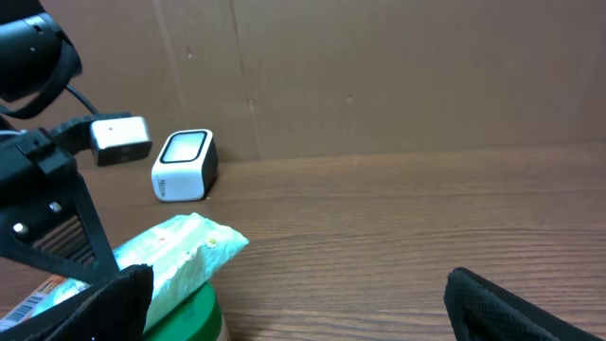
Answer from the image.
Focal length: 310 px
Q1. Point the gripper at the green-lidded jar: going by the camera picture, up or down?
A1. Down.

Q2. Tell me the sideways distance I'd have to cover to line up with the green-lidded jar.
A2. 0.071 m left.

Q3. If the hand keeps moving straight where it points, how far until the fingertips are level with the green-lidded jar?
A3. 0.071 m.

